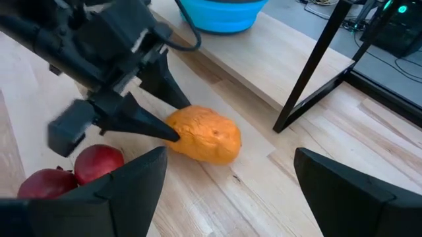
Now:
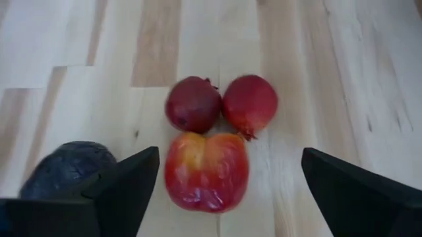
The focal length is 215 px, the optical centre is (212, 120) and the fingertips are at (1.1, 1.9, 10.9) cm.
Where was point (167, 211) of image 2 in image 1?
out of view
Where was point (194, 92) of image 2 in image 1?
[44, 179]
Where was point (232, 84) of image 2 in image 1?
[78, 159]
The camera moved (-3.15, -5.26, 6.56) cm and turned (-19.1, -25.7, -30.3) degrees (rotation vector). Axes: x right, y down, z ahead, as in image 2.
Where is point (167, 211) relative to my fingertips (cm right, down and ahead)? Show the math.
Same point in image 1: out of view, so can't triangulate
Depth ≈ 17.4 cm
Right of the camera = (x - centre x) · depth / focal length = (167 - 212) · 17.4 / 215 = -3.6 cm
Down from the camera = (y - centre y) · depth / focal length = (211 - 120) · 17.4 / 215 = 7.4 cm
Offset = (right, down, depth) - fingertips = (-3.6, 7.4, 17.4) - (1.1, 1.9, 10.9) = (-4.7, 5.5, 6.5) cm
Is that point where the fingertips would close? no
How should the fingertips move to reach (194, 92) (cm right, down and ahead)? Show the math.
Same point in image 1: (44, 179)
Lens distortion: small
Without the rotation = (44, 179) rotated by (19.1, 25.7, 30.3) degrees = (172, 50)
Parallax in y = 50 - 92 = -42 px
Pixels from centre = 50 - 120 = -70 px
Depth = (focal length · move down - pixels from centre · move ahead) / parallax = (215 · (-5.26) - (-70) · 6.56) / (-42) = (-1130.9 - (-459.2)) / (-42) = -671.7 / (-42) = 16.0 cm
Right of the camera = (x - centre x) · depth / focal length = (194 - 212) · 16.0 / 215 = -1.3 cm
Down from the camera = (y - centre y) · depth / focal length = (92 - 120) · 16.0 / 215 = -2.1 cm
Offset = (right, down, depth) - fingertips = (-1.3, -2.1, 16.0) - (1.1, 1.9, 10.9) = (-2.4, -4.0, 5.1) cm
Is that point where the fingertips would close? no
